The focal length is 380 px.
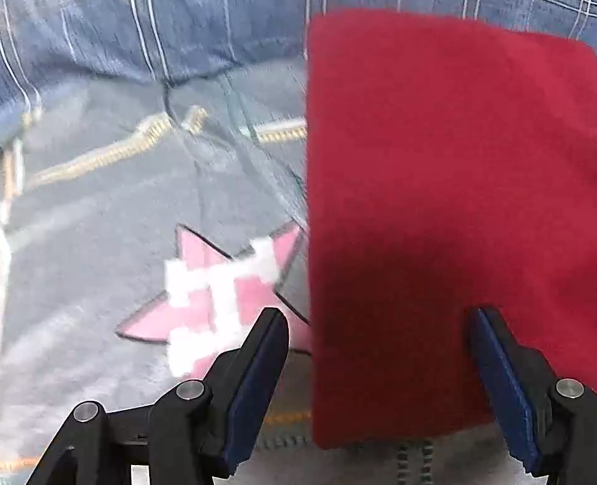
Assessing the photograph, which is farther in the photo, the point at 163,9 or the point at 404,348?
the point at 163,9

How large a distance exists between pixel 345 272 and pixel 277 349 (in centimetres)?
4.4

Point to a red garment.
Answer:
(473, 187)

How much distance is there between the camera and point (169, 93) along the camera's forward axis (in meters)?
0.302

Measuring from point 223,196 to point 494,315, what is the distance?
0.561 feet

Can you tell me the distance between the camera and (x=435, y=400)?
0.119m

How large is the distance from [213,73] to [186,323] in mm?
238

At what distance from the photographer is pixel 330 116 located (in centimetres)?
18.2

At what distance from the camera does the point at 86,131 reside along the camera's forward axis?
0.279 m

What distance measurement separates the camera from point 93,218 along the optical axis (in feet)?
0.745

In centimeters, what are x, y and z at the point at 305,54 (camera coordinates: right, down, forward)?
(0.1, -18.3, 35.0)

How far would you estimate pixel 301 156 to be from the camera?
248 mm

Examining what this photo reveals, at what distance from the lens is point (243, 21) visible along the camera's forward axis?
31.4 centimetres

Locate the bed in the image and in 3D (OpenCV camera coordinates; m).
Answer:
(81, 195), at (-0.154, -0.029, 0.239)

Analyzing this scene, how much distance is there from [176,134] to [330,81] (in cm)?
13.1

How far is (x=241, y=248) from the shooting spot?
0.680ft

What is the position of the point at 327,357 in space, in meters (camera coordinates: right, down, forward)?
(0.009, 0.040, 0.130)

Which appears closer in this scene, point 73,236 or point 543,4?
point 73,236

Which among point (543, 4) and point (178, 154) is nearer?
point (178, 154)
